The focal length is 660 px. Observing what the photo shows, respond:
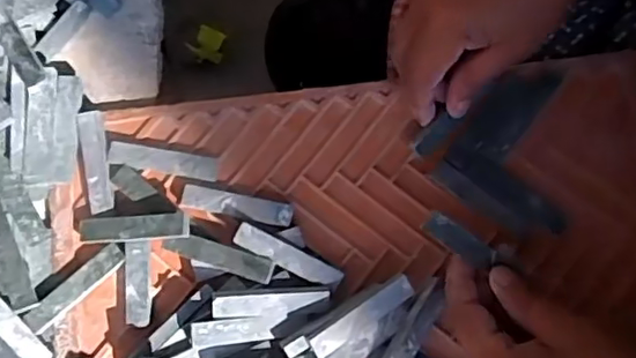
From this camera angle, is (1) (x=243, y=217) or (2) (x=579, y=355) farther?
(1) (x=243, y=217)

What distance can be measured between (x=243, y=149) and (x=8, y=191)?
13.1 centimetres

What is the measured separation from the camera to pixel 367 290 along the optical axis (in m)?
0.37

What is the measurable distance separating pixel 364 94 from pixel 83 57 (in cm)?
17.1

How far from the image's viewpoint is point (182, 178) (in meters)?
0.39

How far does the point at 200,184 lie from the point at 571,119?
0.715ft

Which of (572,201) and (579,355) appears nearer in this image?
(579,355)

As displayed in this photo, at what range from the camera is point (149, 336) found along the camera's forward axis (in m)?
0.36

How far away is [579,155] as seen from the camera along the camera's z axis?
0.38m

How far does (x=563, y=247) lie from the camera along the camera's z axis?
374 mm

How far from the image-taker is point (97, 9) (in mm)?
404

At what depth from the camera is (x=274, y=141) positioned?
0.39 meters

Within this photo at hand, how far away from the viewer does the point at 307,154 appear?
0.39 metres

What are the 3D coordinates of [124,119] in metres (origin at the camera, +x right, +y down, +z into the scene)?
(-0.114, -0.035, 0.391)

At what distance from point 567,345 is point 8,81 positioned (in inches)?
12.85

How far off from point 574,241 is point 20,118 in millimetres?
317

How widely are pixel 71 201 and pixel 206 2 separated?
0.55 meters

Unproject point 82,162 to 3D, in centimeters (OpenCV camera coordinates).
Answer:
(-13.6, -1.0, 38.4)

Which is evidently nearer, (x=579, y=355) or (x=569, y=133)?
(x=579, y=355)

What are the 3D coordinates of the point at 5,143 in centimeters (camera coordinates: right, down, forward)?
(-17.4, -2.0, 36.9)

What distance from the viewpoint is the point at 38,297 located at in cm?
36.6
